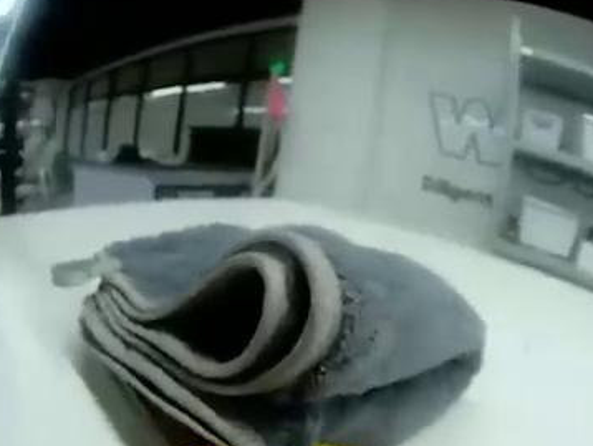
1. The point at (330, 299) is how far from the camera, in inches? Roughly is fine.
3 inches
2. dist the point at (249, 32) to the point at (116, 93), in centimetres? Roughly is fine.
246 centimetres
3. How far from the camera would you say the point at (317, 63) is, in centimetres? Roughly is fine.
253 centimetres
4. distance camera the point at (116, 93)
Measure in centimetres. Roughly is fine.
464 centimetres
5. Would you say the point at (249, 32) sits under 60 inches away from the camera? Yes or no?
no
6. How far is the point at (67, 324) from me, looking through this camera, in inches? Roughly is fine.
8 inches
